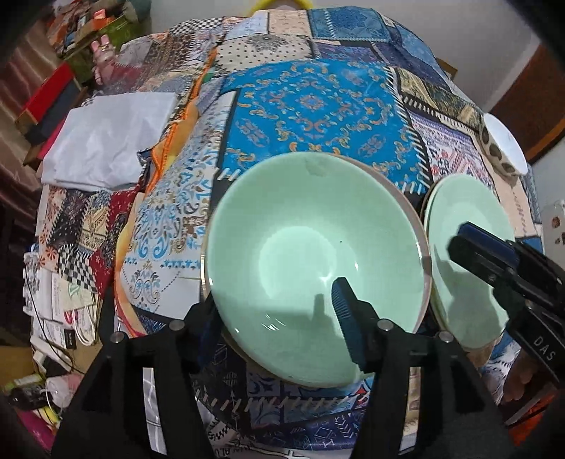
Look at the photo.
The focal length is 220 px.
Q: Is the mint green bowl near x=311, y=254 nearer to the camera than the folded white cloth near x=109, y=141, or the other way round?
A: The mint green bowl.
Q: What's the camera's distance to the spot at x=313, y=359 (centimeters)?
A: Approximately 11.1 centimeters.
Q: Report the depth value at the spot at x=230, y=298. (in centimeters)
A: Approximately 11.3 centimeters.
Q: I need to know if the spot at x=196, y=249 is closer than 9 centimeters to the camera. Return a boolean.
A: False
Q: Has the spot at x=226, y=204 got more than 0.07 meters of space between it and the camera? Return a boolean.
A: True
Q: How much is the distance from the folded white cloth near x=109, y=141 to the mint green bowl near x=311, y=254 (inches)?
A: Approximately 21.9 inches.
